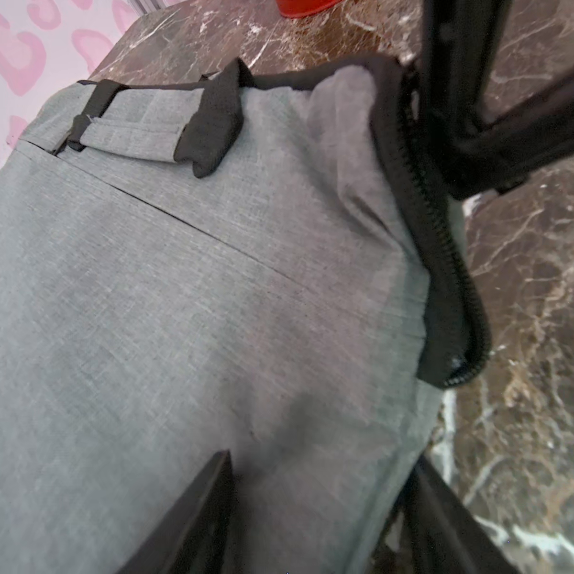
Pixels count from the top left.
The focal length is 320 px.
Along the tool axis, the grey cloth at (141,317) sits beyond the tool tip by 4.2 cm.
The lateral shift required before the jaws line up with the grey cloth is 6.7 cm to the left.
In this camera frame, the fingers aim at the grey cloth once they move up.
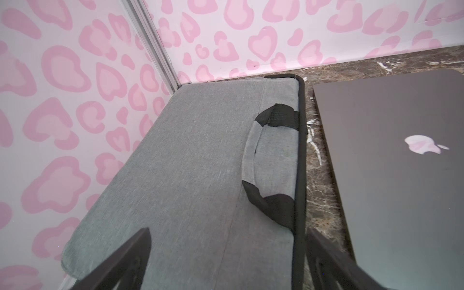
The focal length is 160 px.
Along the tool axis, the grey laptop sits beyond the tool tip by 16.7 cm.
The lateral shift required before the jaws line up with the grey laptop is 24.8 cm to the right.
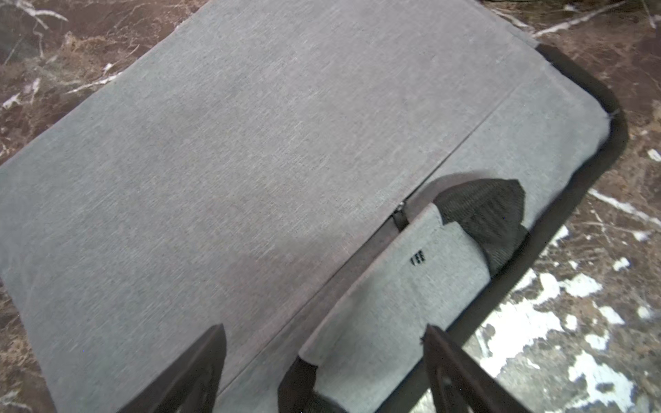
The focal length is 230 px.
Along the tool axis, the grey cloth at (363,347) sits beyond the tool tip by 2.3 cm.
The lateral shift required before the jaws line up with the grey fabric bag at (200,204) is 8.0 cm to the left.
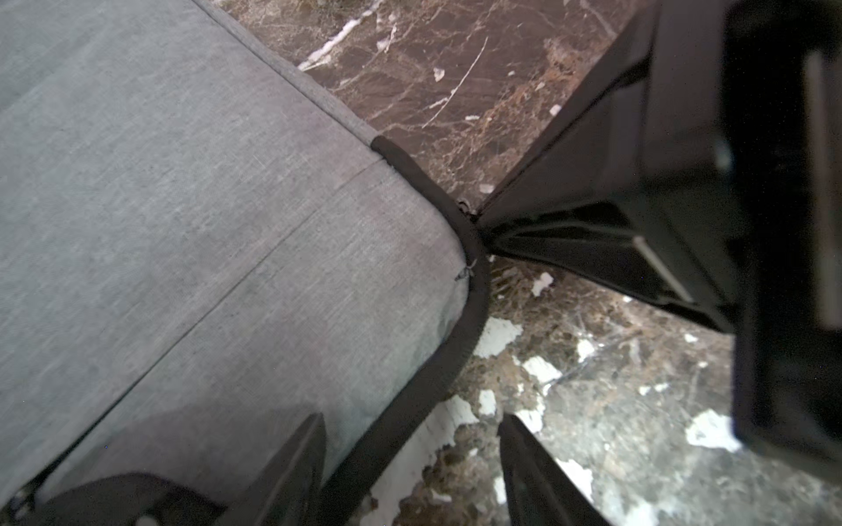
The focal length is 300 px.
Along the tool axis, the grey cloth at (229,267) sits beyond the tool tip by 3.2 cm.
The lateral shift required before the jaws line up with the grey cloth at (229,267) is 6.6 cm to the left.
